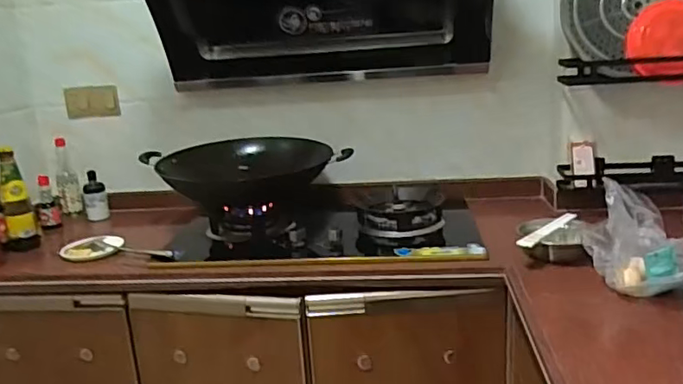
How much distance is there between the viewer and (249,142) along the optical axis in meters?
1.638

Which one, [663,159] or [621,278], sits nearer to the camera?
[621,278]

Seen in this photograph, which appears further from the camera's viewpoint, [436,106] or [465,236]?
[436,106]

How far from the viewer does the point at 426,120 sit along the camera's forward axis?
5.747 feet

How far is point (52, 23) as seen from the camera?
5.169ft

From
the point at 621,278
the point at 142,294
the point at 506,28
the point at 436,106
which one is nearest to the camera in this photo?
the point at 621,278

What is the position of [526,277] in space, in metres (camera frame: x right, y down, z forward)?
(0.379, 0.175, 1.168)

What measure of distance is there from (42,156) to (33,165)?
0.037m

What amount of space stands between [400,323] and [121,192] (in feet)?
3.323

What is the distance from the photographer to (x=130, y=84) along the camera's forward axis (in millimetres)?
1692

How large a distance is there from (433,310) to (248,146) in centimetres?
71.0

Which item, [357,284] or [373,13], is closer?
[357,284]

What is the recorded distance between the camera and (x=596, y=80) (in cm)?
140.8

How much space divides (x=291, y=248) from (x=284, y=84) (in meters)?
0.660

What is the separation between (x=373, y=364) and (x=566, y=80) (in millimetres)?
855

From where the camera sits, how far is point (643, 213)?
43.55 inches

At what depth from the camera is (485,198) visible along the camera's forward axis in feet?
5.292

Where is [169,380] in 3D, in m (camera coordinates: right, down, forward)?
(-0.432, 0.473, 1.433)

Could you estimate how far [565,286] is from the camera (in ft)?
3.724

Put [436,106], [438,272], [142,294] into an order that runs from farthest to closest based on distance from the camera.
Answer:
[436,106] > [142,294] > [438,272]

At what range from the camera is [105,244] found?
144.3cm

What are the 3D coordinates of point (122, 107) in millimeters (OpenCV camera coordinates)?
(-664, -255, 1724)

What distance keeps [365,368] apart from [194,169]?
2.208 feet
